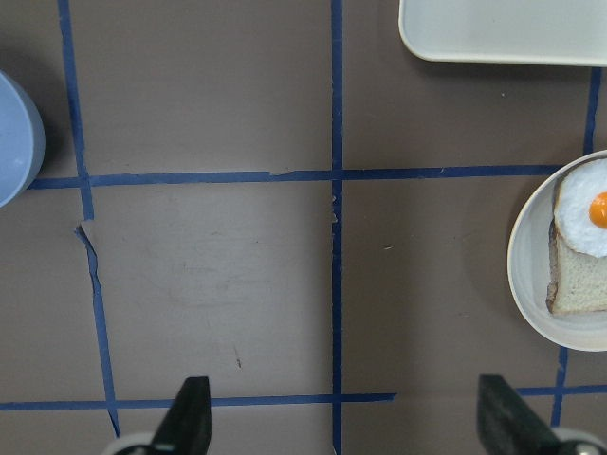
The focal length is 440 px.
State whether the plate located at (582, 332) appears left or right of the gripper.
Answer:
Right
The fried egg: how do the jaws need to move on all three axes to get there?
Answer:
Right 24.0 centimetres, then up 4.9 centimetres, then forward 25.5 centimetres
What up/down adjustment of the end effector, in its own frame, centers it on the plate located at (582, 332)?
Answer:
Down 8.0 centimetres
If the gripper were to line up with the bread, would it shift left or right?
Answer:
Right
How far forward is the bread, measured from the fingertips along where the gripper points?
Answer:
Approx. 27.2 centimetres
